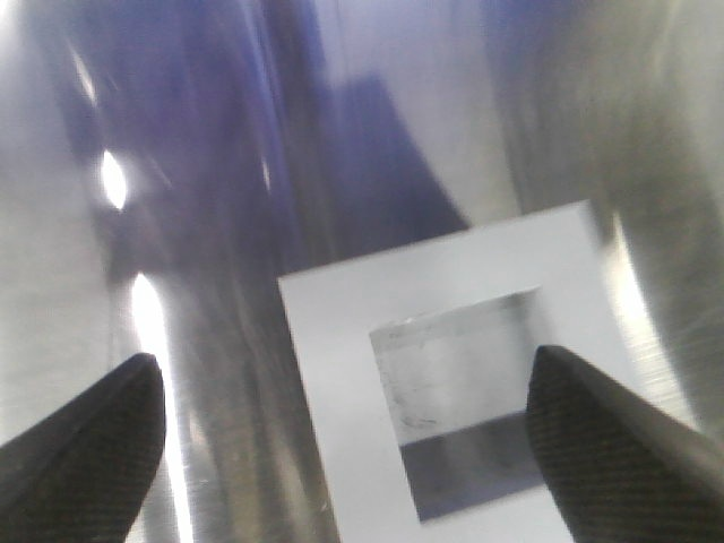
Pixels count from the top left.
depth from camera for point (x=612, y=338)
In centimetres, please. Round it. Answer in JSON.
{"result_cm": 16}
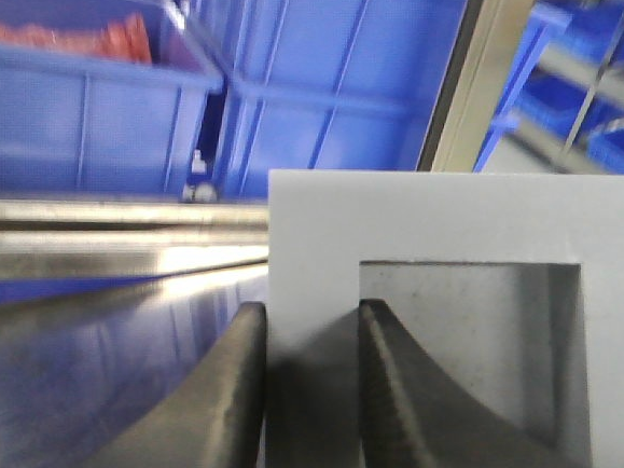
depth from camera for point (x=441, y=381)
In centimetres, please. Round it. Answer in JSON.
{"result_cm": 9}
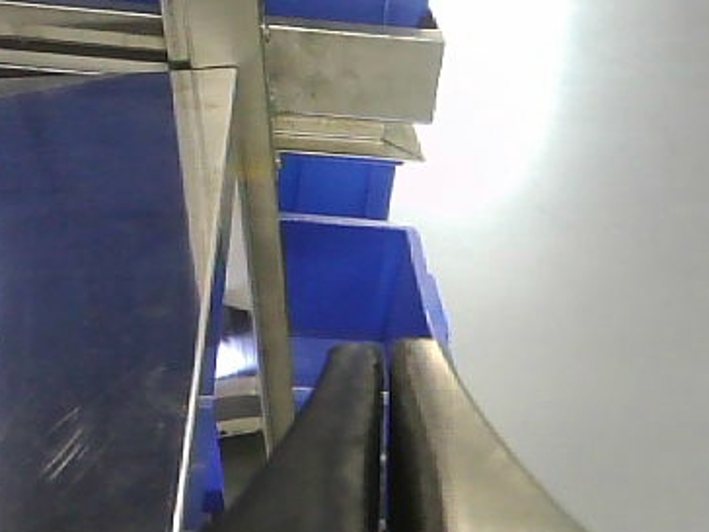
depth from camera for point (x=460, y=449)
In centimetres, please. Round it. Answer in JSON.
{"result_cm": 9}
